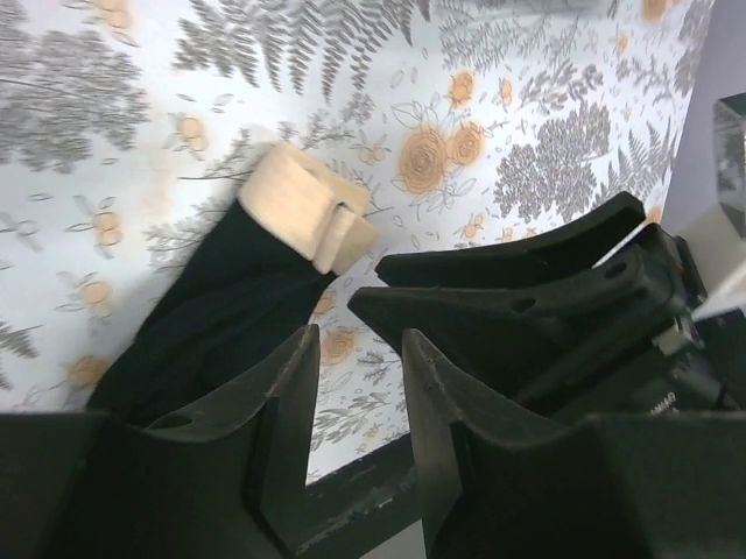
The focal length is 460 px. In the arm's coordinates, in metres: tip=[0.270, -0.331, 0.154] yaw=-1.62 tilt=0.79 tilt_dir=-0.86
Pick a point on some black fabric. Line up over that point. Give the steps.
Black fabric: pixel (247, 290)
Going straight down, the gripper lands at: (230, 252)
Offset right in the image ≈ 0.005 m
Offset up in the image ≈ -0.020 m
Image right, in the arm's axes = (cos(yaw), sin(yaw)) = (cos(-1.62), sin(-1.62)) = (-0.049, -0.999)
Image up, in the arm's axes = (-sin(yaw), cos(yaw)) = (0.999, -0.049)
Move = offset right * image right + offset up * image up = 0.005 * (-0.049, -0.999) + (-0.020) * (0.999, -0.049) = (-0.020, -0.004) m
New position = tip + move = (0.270, -0.331) + (-0.020, -0.004) = (0.250, -0.335) m
Length of the move = sqrt((-0.020)^2 + (-0.004)^2) = 0.02040 m
Lined up to begin with (within 0.02 m)? 0.02040 >= 0.02, so no
